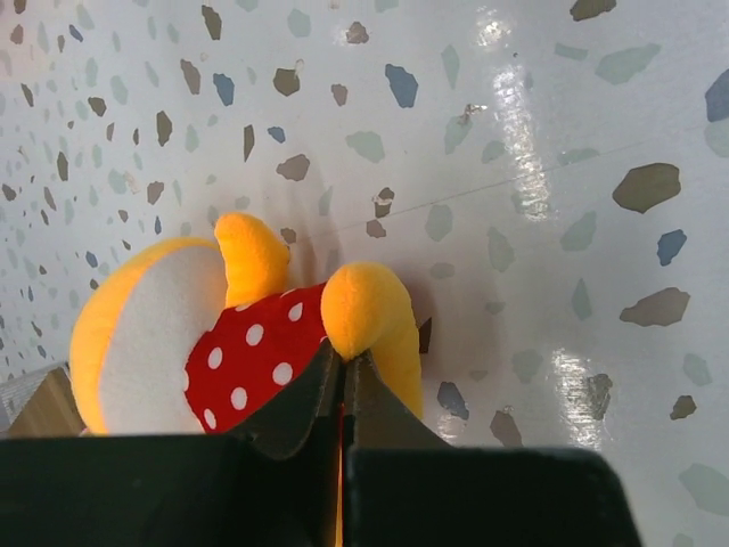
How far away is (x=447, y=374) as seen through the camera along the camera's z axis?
195 millimetres

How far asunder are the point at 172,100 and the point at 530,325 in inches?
8.81

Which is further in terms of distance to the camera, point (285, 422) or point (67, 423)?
point (67, 423)

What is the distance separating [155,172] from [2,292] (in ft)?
0.978

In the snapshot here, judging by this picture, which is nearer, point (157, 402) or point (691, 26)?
point (691, 26)

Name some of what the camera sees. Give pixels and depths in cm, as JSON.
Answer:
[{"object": "yellow toy", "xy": [257, 359], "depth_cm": 15.7}]

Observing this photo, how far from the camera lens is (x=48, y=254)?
1.207 feet

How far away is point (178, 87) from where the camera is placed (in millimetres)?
244

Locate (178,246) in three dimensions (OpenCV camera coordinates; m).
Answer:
(-0.085, -0.013, 0.194)

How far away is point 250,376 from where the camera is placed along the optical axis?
158 mm

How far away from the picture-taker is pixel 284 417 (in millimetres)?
83

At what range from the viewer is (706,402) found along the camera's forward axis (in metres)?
0.146

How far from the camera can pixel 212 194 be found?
248mm

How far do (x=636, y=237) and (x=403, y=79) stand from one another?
104mm

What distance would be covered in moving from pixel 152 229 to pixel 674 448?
11.59 inches

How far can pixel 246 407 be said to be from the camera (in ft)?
0.514

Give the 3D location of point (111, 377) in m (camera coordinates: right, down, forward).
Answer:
(-0.104, 0.040, 0.175)
